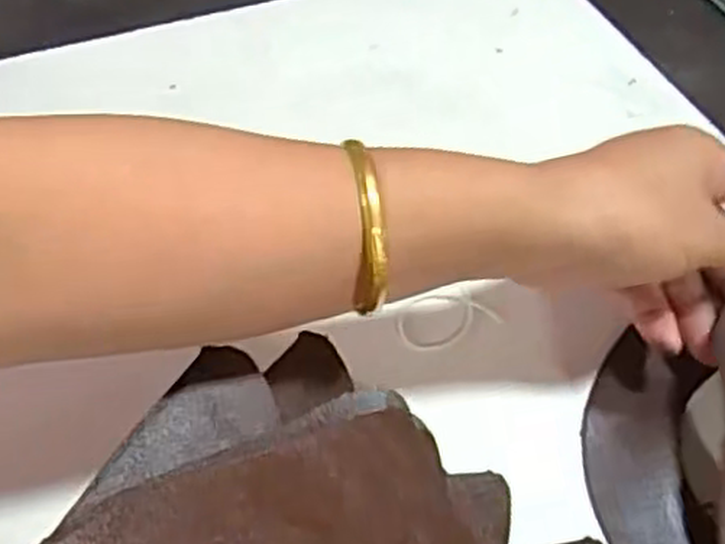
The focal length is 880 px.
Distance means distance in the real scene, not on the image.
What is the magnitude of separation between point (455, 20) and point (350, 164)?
292 millimetres

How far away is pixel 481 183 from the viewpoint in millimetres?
317

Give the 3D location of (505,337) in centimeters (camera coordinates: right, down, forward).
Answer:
(6.5, 2.9, 40.9)

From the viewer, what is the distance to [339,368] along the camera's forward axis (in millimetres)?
353

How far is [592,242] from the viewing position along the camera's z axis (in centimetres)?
32.2

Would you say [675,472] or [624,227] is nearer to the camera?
[624,227]

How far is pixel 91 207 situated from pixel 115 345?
0.162 feet

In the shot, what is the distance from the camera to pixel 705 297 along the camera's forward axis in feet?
1.29

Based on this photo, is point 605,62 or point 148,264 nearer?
point 148,264

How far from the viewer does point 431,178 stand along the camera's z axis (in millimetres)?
311

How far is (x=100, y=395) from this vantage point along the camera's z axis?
40.1 centimetres

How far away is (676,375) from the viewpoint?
397 millimetres

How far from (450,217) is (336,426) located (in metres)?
0.09

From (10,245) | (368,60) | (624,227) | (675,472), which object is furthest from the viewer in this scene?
(368,60)

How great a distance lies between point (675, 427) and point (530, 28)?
28.8 centimetres

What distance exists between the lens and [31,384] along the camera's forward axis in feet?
1.27

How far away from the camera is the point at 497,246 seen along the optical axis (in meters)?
0.32

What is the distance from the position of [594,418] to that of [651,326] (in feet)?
0.15

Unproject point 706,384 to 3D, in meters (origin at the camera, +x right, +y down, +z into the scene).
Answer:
(0.148, 0.048, 0.394)

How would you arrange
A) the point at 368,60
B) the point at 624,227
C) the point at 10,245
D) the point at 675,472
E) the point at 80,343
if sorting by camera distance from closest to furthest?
the point at 10,245 < the point at 80,343 < the point at 624,227 < the point at 675,472 < the point at 368,60

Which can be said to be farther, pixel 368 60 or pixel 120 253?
pixel 368 60

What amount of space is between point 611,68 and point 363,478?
34.0 cm

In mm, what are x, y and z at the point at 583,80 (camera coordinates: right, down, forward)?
(134, -117, 537)
